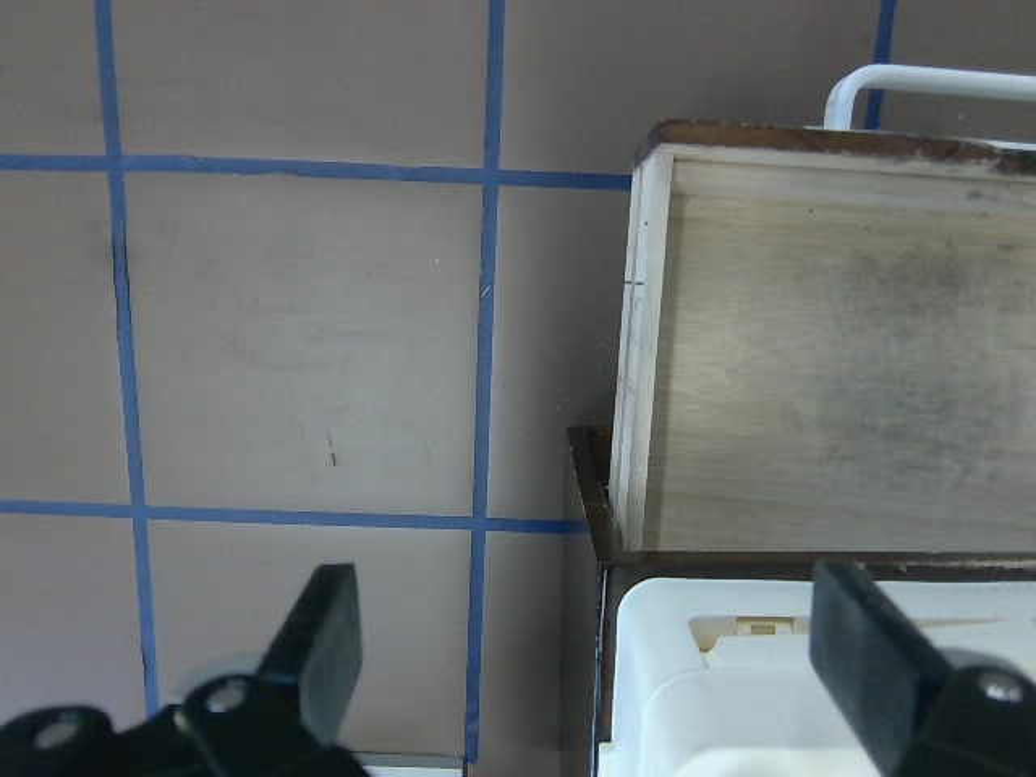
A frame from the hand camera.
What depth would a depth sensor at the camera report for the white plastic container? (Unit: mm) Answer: About 250 mm
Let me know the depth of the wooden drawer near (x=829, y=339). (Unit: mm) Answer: About 382 mm
